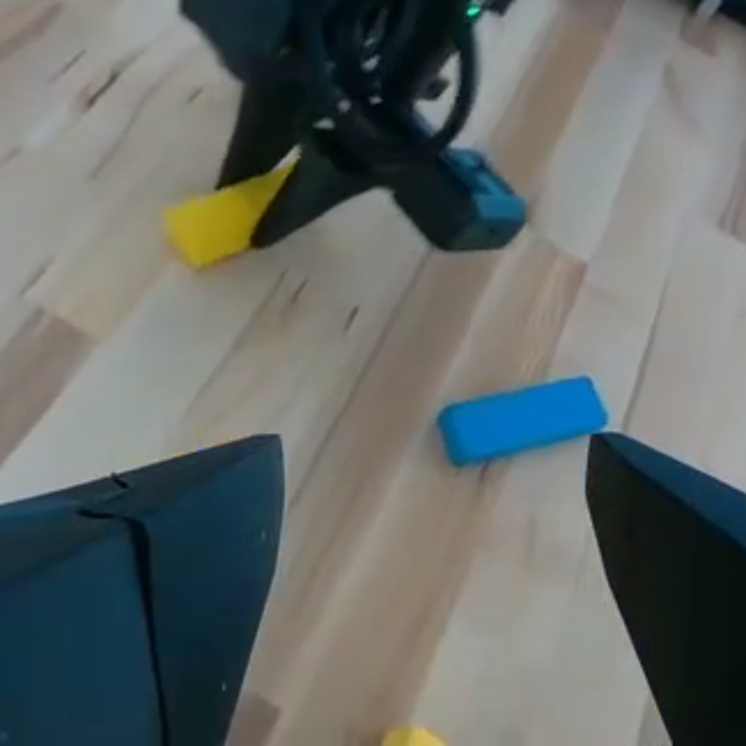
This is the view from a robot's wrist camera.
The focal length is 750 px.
From the tips of the fingers, how far is it to the blue block? Use centimeters. -> approximately 21.6 cm
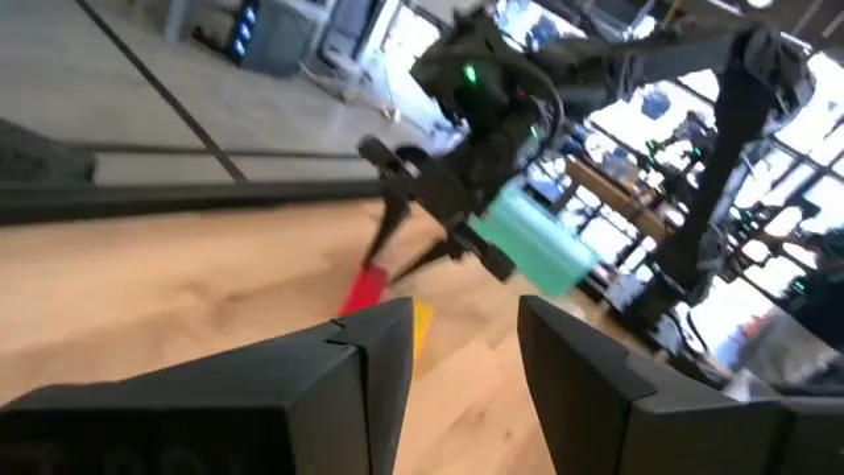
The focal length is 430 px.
From the tips of the fingers, how far is it to the red block? Use centimeters. -> approximately 28.5 cm
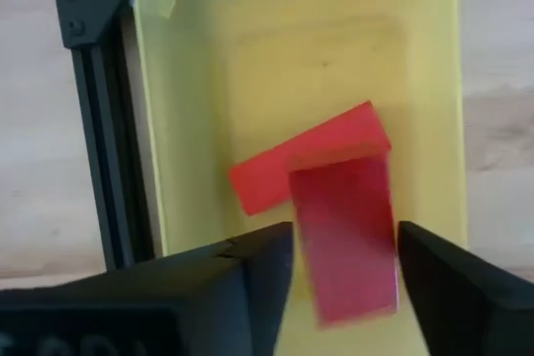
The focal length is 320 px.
From the tips of the fingers, how far is it to the red block at (350, 133)? Use centimeters. -> approximately 7.7 cm
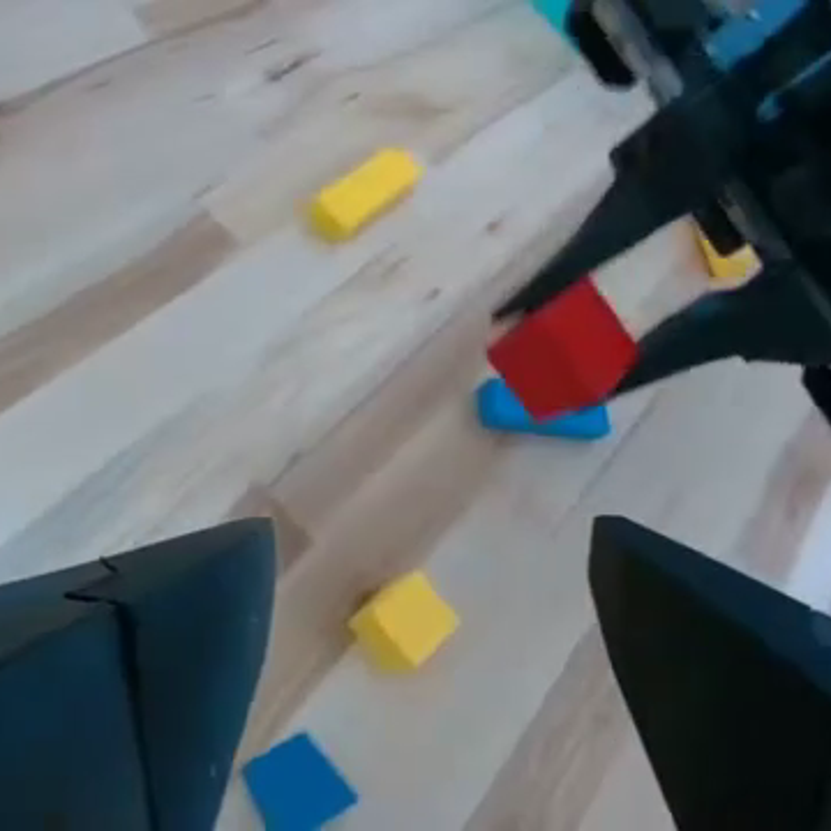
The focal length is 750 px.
From the tips of the fingers, how far is it to the red block at (566, 354)? Use centimeters. -> approximately 12.3 cm
